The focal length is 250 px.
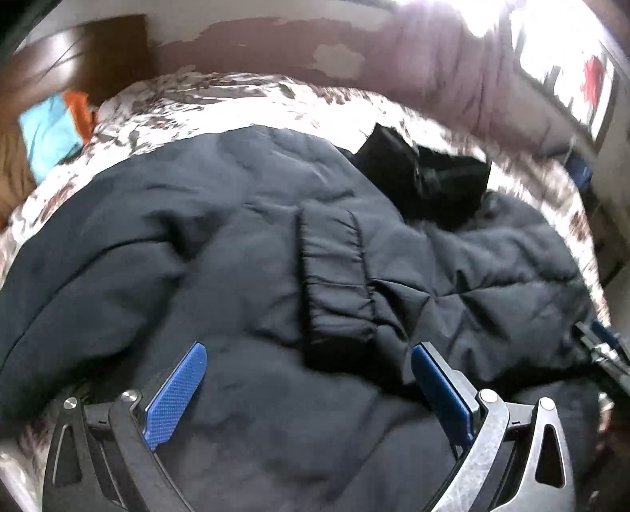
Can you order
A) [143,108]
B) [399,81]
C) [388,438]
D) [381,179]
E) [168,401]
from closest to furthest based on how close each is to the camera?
[168,401]
[388,438]
[381,179]
[143,108]
[399,81]

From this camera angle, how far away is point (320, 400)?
112 millimetres

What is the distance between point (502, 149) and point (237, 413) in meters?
1.327

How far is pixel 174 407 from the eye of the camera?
2.67 inches

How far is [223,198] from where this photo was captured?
0.155m

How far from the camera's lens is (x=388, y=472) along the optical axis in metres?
0.091

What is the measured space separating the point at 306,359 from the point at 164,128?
657 millimetres

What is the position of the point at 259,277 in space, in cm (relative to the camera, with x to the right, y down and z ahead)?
(-3.2, 1.2, 13.8)

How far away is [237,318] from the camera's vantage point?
125 millimetres

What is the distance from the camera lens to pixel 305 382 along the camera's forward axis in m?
0.117

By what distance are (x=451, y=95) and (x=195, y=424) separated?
46.39 inches

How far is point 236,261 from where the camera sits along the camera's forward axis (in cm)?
13.9

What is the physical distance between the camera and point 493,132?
0.796 metres

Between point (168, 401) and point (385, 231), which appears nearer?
point (168, 401)

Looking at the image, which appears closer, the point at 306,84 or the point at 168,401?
the point at 168,401

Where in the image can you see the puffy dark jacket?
[233,255]

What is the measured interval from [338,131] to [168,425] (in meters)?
0.441

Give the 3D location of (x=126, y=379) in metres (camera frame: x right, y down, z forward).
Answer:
(-0.097, 0.061, 0.086)
